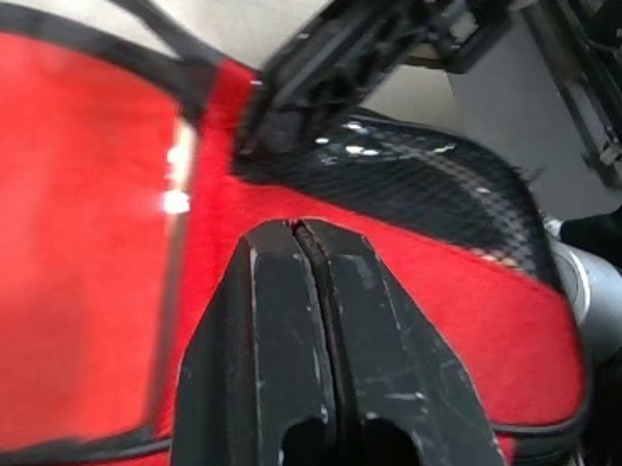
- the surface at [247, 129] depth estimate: 22.2 centimeters.
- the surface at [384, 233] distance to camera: 22.4 centimeters.
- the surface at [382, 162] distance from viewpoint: 24.4 centimeters.
